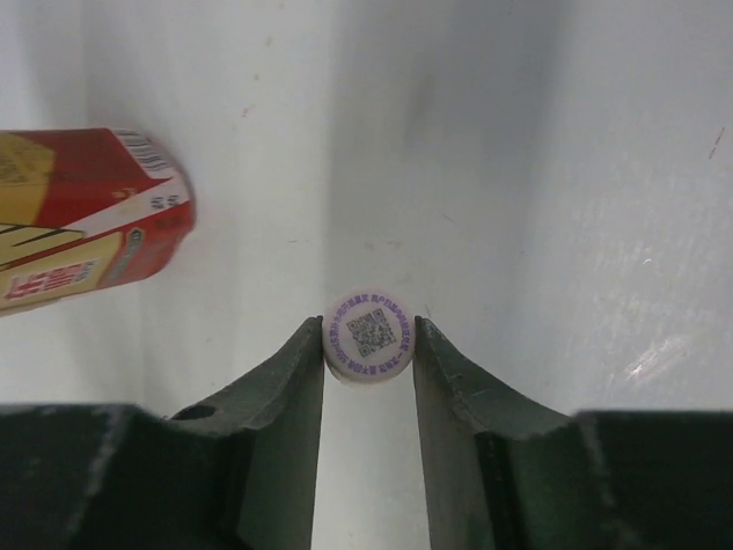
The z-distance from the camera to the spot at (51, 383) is 12.5 inches.
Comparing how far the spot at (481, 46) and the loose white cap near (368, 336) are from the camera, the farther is the spot at (481, 46).
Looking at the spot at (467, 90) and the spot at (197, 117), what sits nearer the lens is the spot at (467, 90).
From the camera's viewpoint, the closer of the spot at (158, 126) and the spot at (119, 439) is the spot at (119, 439).
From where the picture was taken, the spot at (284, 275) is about 8.6 inches away.
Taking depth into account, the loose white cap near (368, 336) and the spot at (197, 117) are 5.8 inches apart.
